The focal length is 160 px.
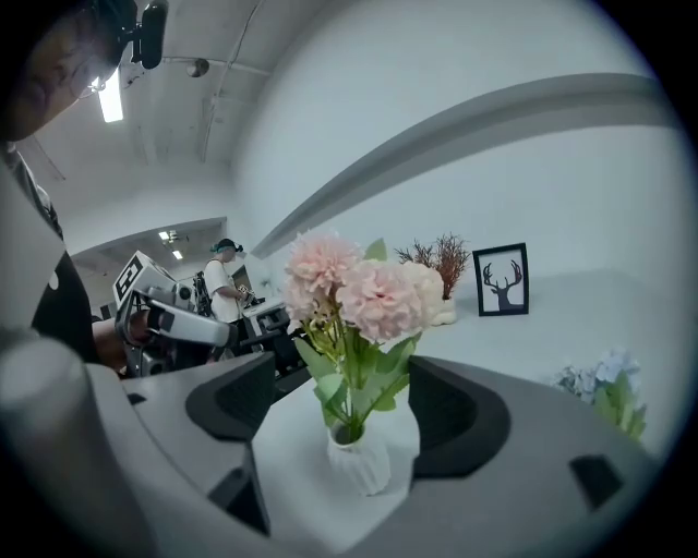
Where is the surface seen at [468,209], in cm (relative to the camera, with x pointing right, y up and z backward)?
(54.8, 29.6, -58.3)

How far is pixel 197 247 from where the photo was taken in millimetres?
3346

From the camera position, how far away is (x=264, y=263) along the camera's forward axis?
7.678 feet

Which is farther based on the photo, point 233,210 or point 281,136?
point 233,210

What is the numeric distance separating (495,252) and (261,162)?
1.936m

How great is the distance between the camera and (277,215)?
54.70 inches

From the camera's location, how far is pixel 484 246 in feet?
1.886

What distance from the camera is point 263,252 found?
2.237 metres

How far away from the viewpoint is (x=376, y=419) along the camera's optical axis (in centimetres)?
23.1

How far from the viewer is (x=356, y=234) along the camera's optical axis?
105.1 centimetres

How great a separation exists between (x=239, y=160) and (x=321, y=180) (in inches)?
71.64

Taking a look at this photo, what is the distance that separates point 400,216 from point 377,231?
0.166 m

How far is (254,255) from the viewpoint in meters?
2.335

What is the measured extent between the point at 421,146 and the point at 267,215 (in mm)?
1439

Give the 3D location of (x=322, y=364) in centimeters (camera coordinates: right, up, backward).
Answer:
(-1.3, -5.6, -10.0)

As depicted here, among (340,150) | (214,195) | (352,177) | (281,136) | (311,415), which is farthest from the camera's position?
(214,195)

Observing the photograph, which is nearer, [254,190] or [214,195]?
[254,190]
